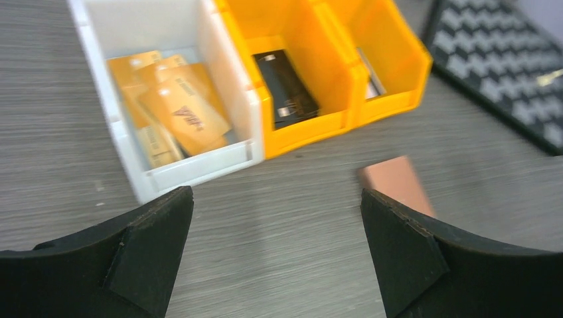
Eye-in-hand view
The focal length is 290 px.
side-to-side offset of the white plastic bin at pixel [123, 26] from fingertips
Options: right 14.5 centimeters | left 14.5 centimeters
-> left 14.5 centimeters
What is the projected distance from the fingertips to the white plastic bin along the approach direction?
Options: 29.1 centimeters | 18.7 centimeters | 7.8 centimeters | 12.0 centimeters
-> 18.7 centimeters
